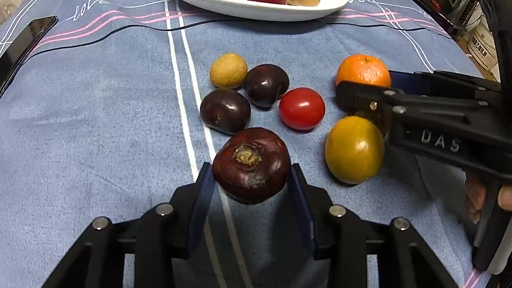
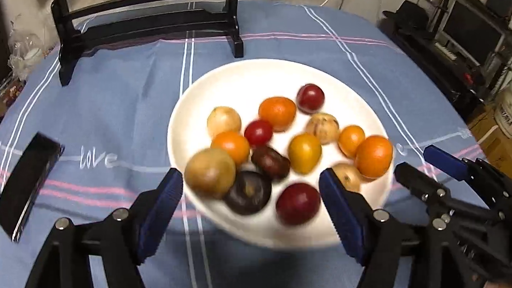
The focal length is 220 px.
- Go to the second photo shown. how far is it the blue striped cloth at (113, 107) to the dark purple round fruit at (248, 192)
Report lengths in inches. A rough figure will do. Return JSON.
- {"value_in": 9}
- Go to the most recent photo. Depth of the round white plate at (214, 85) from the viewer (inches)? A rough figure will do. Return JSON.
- {"value_in": 11}
